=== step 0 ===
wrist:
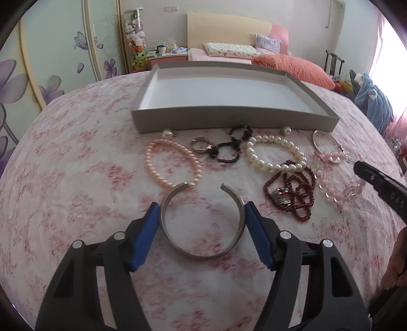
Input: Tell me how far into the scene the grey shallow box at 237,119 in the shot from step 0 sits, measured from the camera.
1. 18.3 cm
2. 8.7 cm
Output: 1
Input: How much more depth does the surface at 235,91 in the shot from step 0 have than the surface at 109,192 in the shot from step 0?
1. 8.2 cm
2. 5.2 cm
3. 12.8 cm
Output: 3
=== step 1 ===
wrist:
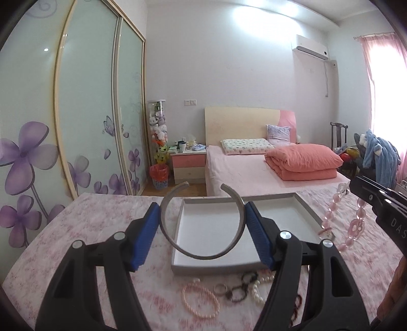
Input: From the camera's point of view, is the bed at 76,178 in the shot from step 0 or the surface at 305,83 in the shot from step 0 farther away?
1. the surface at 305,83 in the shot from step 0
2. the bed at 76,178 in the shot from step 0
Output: 1
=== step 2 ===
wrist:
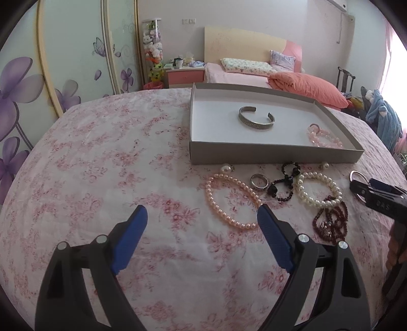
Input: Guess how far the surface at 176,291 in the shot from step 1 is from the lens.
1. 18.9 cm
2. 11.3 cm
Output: 1
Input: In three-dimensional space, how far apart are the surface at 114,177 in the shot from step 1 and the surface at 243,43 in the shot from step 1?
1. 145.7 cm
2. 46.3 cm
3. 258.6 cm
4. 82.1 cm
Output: 3
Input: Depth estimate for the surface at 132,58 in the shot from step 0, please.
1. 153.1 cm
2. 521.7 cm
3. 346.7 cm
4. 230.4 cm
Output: 1
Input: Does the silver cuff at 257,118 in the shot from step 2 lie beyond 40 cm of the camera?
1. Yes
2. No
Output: 2
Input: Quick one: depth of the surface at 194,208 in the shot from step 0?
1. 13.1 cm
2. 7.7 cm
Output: 1
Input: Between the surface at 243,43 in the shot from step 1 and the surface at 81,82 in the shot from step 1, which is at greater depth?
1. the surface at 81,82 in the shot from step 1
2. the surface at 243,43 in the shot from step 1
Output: 2
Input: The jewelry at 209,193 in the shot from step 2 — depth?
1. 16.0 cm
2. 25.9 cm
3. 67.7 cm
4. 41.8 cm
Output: 1
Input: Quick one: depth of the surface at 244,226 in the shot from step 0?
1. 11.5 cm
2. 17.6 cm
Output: 1
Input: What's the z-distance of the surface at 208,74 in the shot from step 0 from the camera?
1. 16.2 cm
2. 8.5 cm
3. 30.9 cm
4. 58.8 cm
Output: 3
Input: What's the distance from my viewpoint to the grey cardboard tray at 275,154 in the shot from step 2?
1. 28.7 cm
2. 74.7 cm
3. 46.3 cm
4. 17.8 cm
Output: 4
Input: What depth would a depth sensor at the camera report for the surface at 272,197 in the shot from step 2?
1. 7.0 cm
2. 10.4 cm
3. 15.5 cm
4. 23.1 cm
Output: 3
